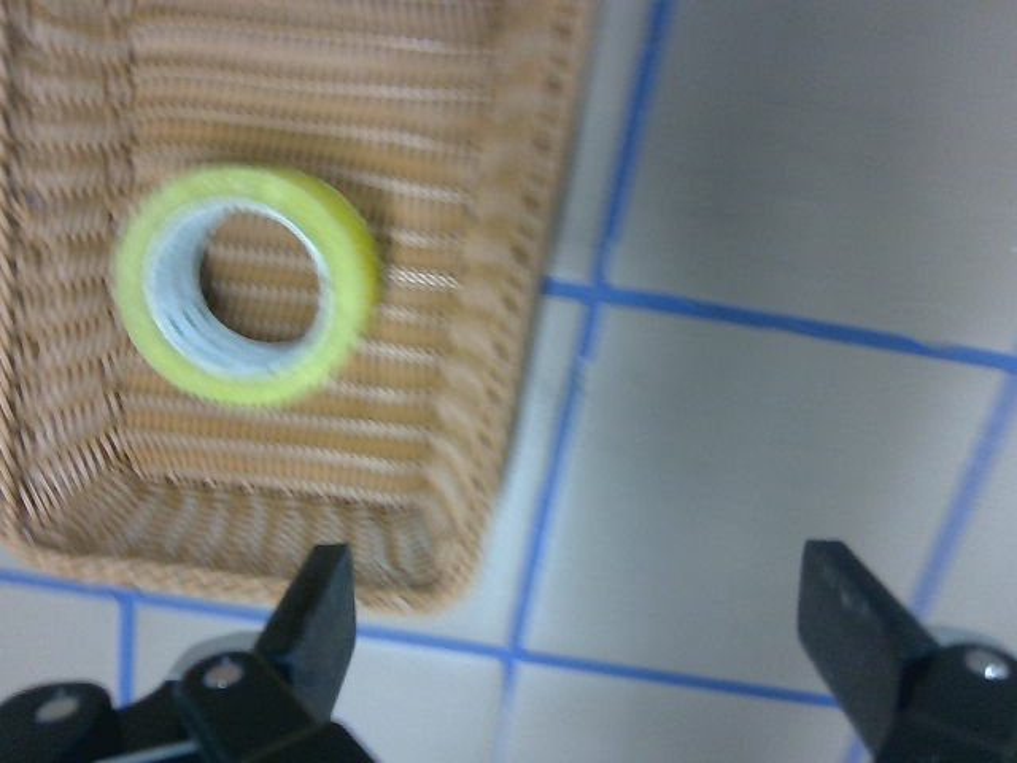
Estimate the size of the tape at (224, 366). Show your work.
True span ≈ 12.2 cm
Edges: (115, 278), (377, 292)
Apparent span = sqrt((377 - 115)^2 + (292 - 278)^2) = 262 px
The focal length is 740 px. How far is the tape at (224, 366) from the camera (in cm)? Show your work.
Depth = focal length * true span / apparent span = 740 * 12.2 / 262 = 34.5 cm
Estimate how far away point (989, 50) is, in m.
0.364
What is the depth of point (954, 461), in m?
0.432
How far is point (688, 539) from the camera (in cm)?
44.9
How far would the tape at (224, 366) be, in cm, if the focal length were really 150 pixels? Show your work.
Depth = focal length * true span / apparent span = 150 * 12.2 / 262 = 7.0 cm
